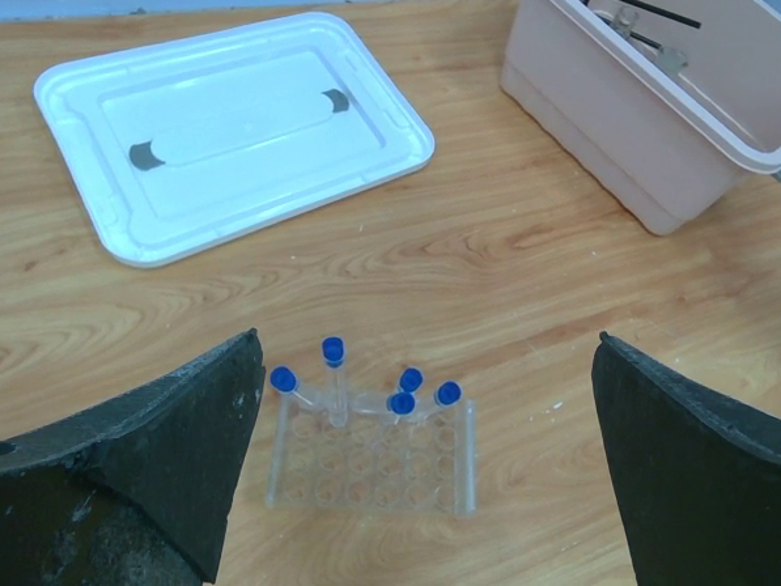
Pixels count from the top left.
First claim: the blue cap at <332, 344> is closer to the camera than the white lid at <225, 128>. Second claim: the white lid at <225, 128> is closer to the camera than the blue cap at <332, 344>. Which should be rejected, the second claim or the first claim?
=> the second claim
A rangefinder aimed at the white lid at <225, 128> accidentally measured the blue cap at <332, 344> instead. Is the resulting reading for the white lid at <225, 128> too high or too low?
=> too low
